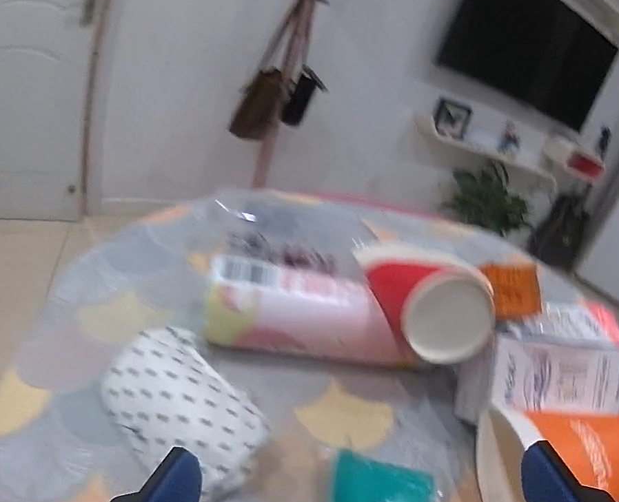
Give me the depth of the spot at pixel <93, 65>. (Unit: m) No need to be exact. about 1.3 m
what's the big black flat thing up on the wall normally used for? it looks like a tv, which is used for watching shows and videos.
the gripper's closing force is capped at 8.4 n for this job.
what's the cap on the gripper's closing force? 8.4 n
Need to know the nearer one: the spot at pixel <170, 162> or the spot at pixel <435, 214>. the spot at pixel <170, 162>
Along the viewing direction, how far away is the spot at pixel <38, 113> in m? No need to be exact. about 1.4 m
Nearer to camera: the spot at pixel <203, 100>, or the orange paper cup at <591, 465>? the orange paper cup at <591, 465>
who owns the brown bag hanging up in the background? can't tell from the photo
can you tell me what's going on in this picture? a blurry, tilted view of a table cluttered with paper cups, boxes and packets, with a white-walled room behind it.
